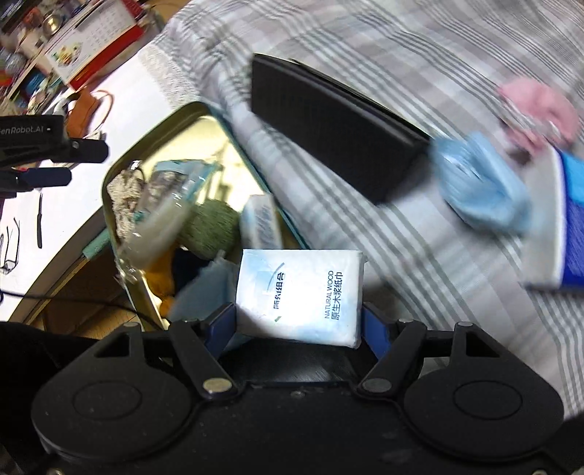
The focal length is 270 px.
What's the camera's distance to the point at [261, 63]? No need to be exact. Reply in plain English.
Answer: The range from the camera to the point at [261, 63] is 0.20 metres.
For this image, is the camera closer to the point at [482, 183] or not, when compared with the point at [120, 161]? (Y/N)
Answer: Y
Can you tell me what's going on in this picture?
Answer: A black robotic gripper holds a small white and blue pack above a plaid-covered surface, with a container of assorted items and a cluttered desk nearby.
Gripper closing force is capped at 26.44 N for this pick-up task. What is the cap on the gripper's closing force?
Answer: The closing force is capped at 26.44 N.
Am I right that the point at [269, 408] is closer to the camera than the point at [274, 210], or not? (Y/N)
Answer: Y
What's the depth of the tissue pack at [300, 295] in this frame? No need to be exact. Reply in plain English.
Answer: The camera sees the tissue pack at [300, 295] at a depth of 0.12 metres.
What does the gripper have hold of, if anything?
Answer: A white and blue tissue pack
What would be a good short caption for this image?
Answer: Gripper holding a pack over plaid bedding
